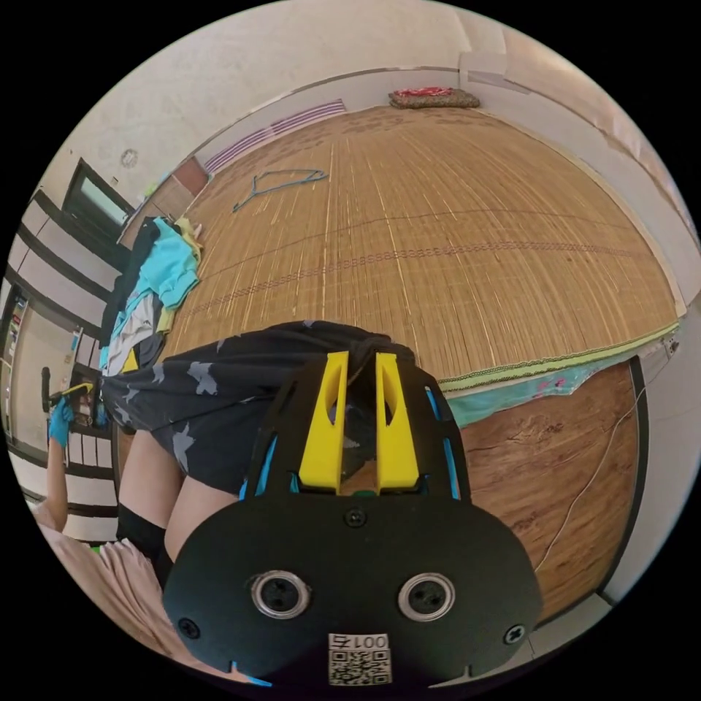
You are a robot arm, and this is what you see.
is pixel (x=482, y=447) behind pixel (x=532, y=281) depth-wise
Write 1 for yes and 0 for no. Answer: 1
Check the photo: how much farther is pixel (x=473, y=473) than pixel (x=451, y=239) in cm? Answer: about 29.6 centimetres
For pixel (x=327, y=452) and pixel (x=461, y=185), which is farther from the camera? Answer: pixel (x=461, y=185)
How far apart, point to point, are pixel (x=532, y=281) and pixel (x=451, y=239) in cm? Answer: about 12.3 centimetres
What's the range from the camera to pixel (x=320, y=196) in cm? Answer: about 36.3 centimetres
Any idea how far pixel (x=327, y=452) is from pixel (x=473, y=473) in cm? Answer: about 70.6 centimetres
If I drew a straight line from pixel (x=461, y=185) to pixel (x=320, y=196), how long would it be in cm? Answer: about 29.2 centimetres
